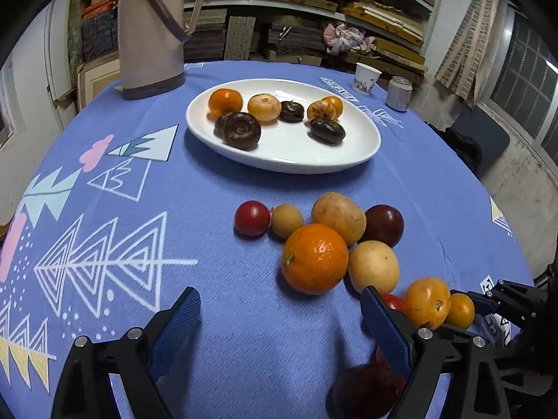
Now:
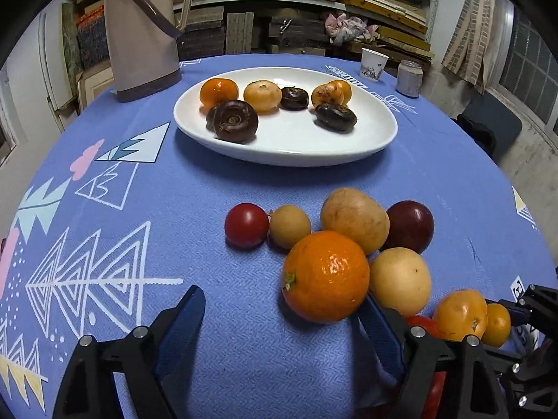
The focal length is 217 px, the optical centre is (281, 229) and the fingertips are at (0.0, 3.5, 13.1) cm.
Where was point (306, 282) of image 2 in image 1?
[301, 258]
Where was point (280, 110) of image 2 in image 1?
[279, 122]
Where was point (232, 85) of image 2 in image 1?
[238, 96]
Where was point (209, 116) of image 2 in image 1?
[218, 124]
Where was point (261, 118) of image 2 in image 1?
[263, 128]
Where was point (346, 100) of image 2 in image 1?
[337, 115]
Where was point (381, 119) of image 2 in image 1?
[367, 134]
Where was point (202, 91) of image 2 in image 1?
[210, 100]
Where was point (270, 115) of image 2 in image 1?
[270, 126]
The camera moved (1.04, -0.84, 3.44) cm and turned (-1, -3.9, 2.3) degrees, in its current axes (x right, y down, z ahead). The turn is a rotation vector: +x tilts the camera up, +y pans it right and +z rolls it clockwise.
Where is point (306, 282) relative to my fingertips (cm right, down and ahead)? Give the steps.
In image 1: (301, 258)
Lens distortion: small
Without the rotation = (301, 258) rotated by (1, 3.9, -2.3) degrees = (317, 253)
Parallax in y = 253 − 282 = -29 px
Pixels from centre = 253 − 229 = 24 px
Depth = (focal length × move down − pixels from centre × move ahead) / parallax = (217 × (-0.84) − 24 × 3.44) / (-29) = (-182.28 − 82.56) / (-29) = -264.84 / (-29) = 9.1 cm
Right of the camera = (x − centre x) × depth / focal length = (306 − 281) × 9.1 / 217 = 1.0 cm
Down from the camera = (y − centre y) × depth / focal length = (282 − 229) × 9.1 / 217 = 2.2 cm
From the fingertips = (right, down, depth) − fingertips = (1.0, 2.2, 9.1) − (0.0, 3.5, 13.1) = (1.0, -1.3, -4.0) cm
Is that point where the fingertips would close? no
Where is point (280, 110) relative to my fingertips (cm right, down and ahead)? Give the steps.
In image 1: (279, 122)
Lens distortion: too large to triangulate
Depth by eye ≈ 23.9 cm
Right of the camera ≈ 0.0 cm
Down from the camera ≈ -14.6 cm
From the fingertips = (right, down, depth) − fingertips = (0.0, -14.6, 23.9) − (0.0, 3.5, 13.1) = (0.0, -18.1, 10.8) cm
Is that point where the fingertips would close? no
